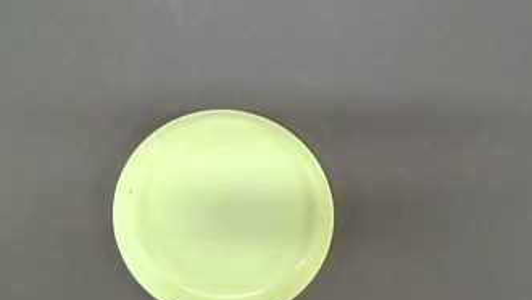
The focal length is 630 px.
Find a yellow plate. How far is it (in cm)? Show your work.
Pixel: (224, 207)
Edges: (113, 215), (332, 215)
Apparent size = 332 - 113 = 219 px
Physical size ≈ 18.4 cm
Depth = focal length · physical size / apparent size = 630 · 18.4 / 219 = 52.9 cm
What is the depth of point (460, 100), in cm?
52.6
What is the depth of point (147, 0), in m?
0.513
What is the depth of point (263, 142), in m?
0.526
